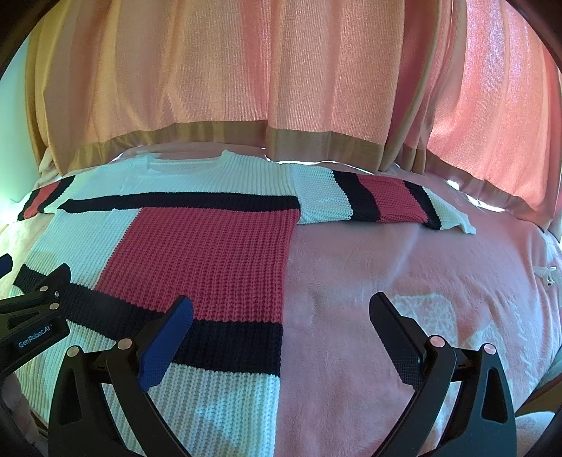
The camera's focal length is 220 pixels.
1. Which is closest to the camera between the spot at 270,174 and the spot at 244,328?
The spot at 244,328
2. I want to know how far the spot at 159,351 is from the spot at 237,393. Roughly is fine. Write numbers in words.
One hundred four millimetres
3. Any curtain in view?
Yes
